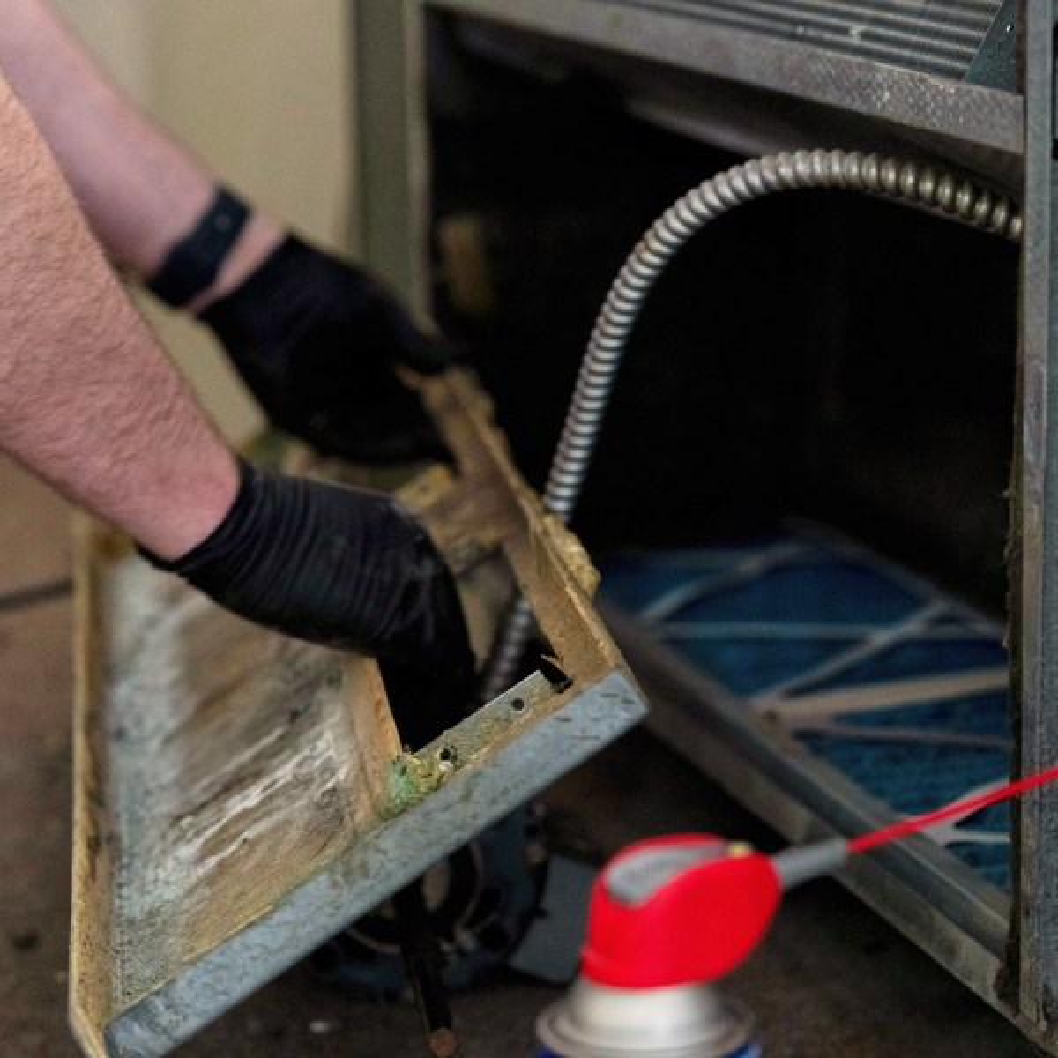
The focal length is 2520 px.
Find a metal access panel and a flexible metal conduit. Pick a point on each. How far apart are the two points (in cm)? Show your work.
Metal access panel: pixel (298, 755), depth ≈ 141.1 cm
Flexible metal conduit: pixel (656, 261), depth ≈ 144.2 cm
Offset across the image ≈ 34.6 cm
Depth offset = 144.2 − 141.1 = 3.1 cm
Total distance = √(offset across the image² + depth offset²) = √(34.6² + 3.1²) = 34.7 cm
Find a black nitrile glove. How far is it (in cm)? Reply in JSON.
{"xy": [342, 588], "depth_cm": 141.0}
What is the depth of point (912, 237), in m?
1.93
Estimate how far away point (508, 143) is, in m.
1.97
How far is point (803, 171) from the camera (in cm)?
134.4
